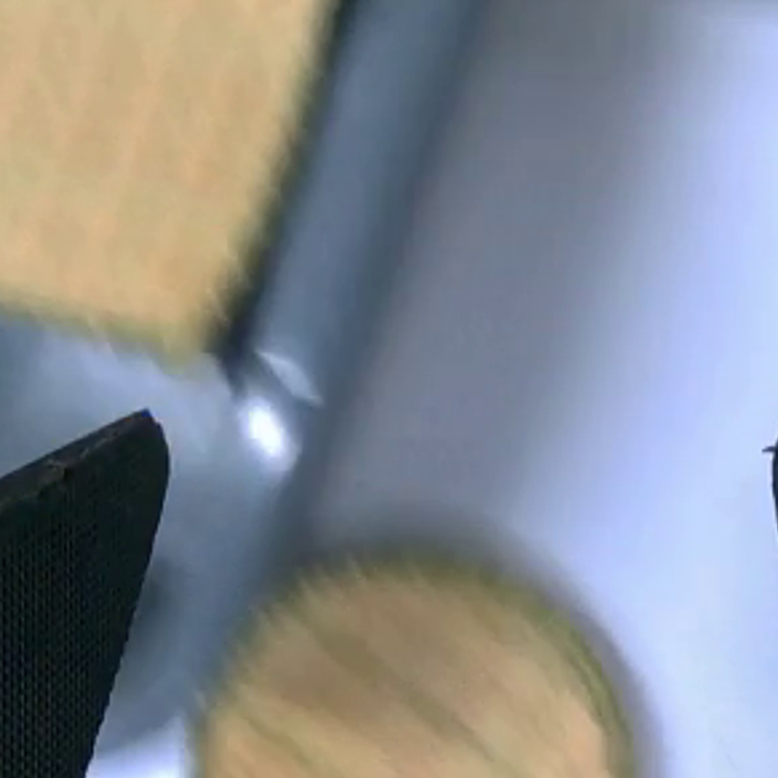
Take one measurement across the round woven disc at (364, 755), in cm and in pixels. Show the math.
Physical span ≈ 17.7 cm
Edge pixels: (199, 755), (629, 755)
Apparent span = 629 - 199 = 430 px
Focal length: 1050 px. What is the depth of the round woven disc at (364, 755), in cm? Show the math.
Depth = focal length * physical span / apparent span = 1050 * 17.7 / 430 = 43.2 cm
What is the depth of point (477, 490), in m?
0.429
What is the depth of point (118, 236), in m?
0.429
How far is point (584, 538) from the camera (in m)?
0.419
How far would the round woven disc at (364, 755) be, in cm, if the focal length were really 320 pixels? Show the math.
Depth = focal length * physical span / apparent span = 320 * 17.7 / 430 = 13.2 cm
